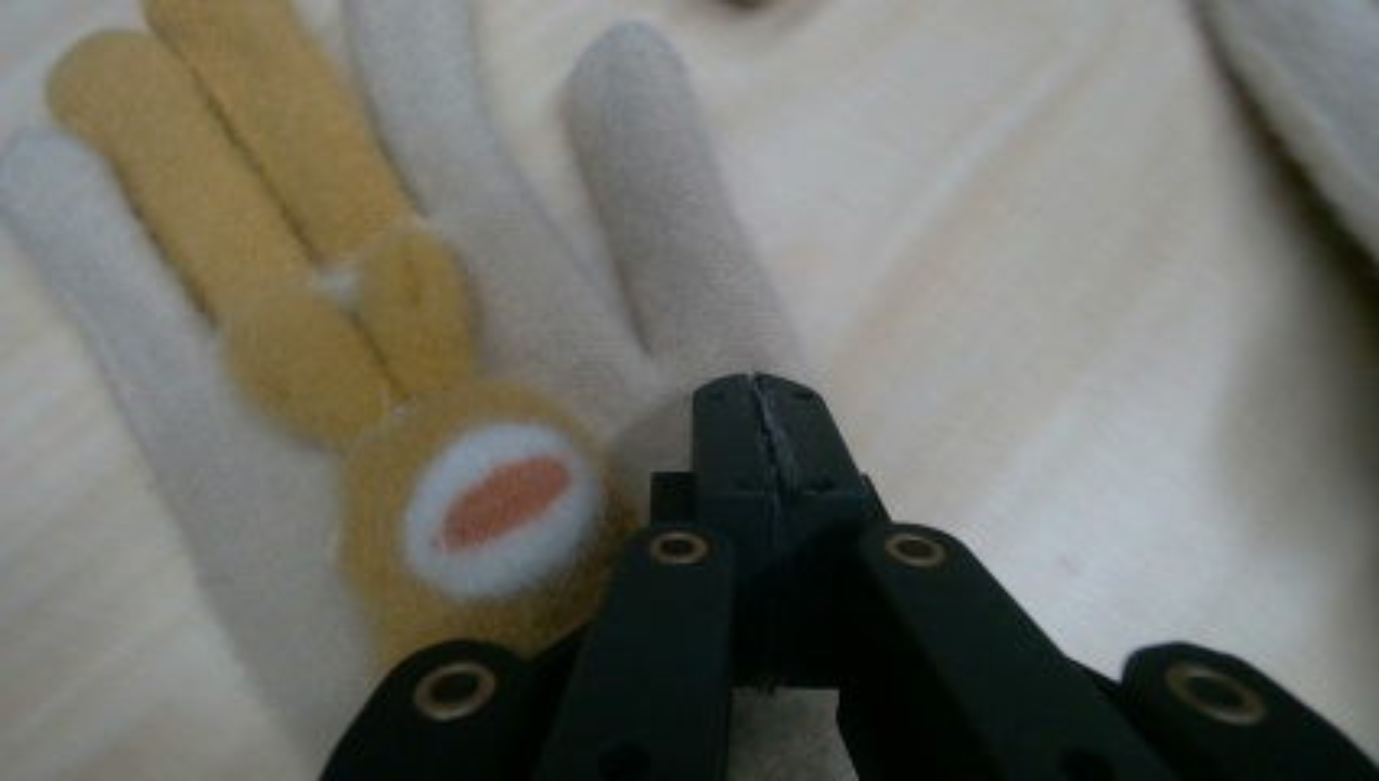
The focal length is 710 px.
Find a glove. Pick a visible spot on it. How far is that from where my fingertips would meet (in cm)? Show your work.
Where the fingertips would meet: pixel (750, 437), depth ≈ 11.4 cm
Glove: pixel (404, 398), depth ≈ 9.6 cm
Ahead = object depth - fingertip depth = 9.6 - 11.4 = -1.8 cm
Right of the fingertips ≈ -4.8 cm
Down from the fingertips ≈ -0.6 cm
Straight-line distance = √(ahead² + right² + down²) = √((-1.8)² + (-4.8)² + (-0.6)²) = 5.2 cm
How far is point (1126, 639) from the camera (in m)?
0.111
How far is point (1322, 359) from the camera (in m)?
0.124
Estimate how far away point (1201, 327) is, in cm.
12.5
